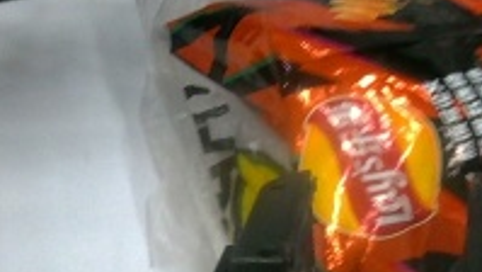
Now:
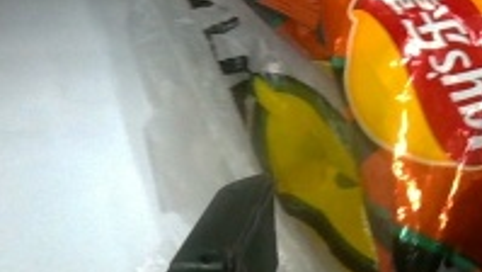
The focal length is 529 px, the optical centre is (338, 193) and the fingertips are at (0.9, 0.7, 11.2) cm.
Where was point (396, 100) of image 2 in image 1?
[331, 189]
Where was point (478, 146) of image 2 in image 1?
[384, 223]
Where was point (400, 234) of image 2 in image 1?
out of view
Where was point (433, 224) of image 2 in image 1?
out of view
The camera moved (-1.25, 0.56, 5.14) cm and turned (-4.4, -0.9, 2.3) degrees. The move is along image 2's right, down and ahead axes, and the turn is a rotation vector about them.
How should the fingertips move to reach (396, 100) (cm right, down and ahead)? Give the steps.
Same point in image 1: (331, 189)
Lens distortion: small
With the camera's turn undone = (331, 189) rotated by (4.4, 0.9, -2.3) degrees = (338, 148)
Shift in x = 338 - 396 = -58 px
Pixels from centre = 338 - 338 = 0 px
Depth = (focal length · move right - pixels from centre · move ahead) / shift = (529 · (-1.25) - 0 · 5.14) / (-58) = (-661.25 - 0) / (-58) = -661.25 / (-58) = 11.4 cm
Right of the camera = (x - centre x) · depth / focal length = (396 - 338) · 11.4 / 529 = 1.2 cm
Down from the camera = (y - centre y) · depth / focal length = (100 - 193) · 11.4 / 529 = -2.0 cm
Offset = (right, down, depth) - fingertips = (1.2, -2.0, 11.4) - (0.9, 0.7, 11.2) = (0.3, -2.7, 0.2) cm
Between the fingers? no
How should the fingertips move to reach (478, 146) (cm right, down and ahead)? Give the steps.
Same point in image 1: (384, 223)
Lens distortion: small
With the camera's turn undone = (384, 223) rotated by (4.4, 0.9, -2.3) degrees = (393, 180)
Shift in x = 393 - 478 = -85 px
Pixels from centre = 393 - 338 = 55 px
Depth = (focal length · move right - pixels from centre · move ahead) / shift = (529 · (-1.25) - 55 · 5.14) / (-85) = (-661.25 - 282.7) / (-85) = -943.95 / (-85) = 11.1 cm
Right of the camera = (x - centre x) · depth / focal length = (478 - 338) · 11.1 / 529 = 2.9 cm
Down from the camera = (y - centre y) · depth / focal length = (146 - 193) · 11.1 / 529 = -1.0 cm
Offset = (right, down, depth) - fingertips = (2.9, -1.0, 11.1) - (0.9, 0.7, 11.2) = (2.0, -1.7, -0.1) cm
Between the fingers? maybe
